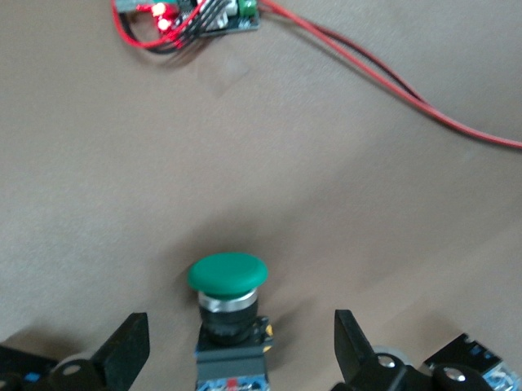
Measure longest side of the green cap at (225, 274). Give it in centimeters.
Around 3.9 centimeters, longest side.
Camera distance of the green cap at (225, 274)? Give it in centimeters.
Close to 14.9 centimeters.
